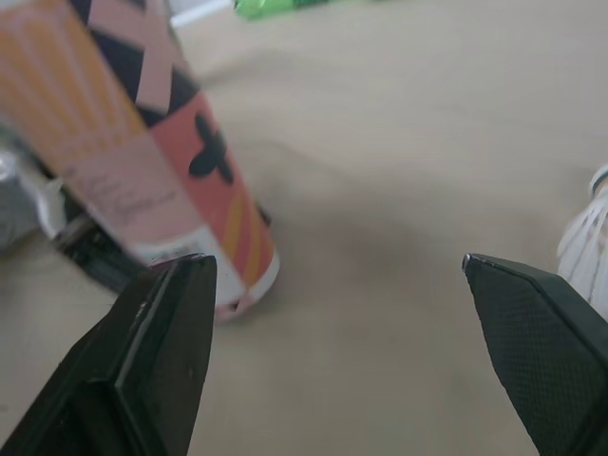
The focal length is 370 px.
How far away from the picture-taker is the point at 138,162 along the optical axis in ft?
0.404

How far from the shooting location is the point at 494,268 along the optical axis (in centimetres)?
8.7

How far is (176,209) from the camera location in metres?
0.138

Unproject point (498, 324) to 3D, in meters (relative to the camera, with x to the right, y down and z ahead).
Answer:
(0.045, 0.022, 0.086)

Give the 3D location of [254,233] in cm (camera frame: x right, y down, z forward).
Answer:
(-2.3, 0.1, 16.6)

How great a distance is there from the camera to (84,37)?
10.2cm

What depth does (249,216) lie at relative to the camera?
6.44 inches

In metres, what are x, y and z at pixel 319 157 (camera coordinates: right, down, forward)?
(0.010, -0.052, 0.266)

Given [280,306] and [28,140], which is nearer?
[28,140]

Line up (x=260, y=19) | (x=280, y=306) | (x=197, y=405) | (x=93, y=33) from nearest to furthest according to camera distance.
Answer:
(x=197, y=405)
(x=93, y=33)
(x=280, y=306)
(x=260, y=19)

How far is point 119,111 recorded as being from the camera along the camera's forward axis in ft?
0.372

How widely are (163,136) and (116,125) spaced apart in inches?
0.58

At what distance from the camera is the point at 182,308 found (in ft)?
0.233

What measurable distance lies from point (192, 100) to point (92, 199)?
50 mm

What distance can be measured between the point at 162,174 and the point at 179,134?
0.015m

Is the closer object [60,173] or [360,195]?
[60,173]

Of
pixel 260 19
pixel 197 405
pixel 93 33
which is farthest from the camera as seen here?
pixel 260 19

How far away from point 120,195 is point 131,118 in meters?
0.028

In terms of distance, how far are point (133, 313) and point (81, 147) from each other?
77 mm

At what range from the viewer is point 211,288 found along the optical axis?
9.6cm

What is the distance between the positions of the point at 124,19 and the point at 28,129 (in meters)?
0.044

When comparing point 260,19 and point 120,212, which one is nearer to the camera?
point 120,212

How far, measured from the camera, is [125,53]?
0.110m
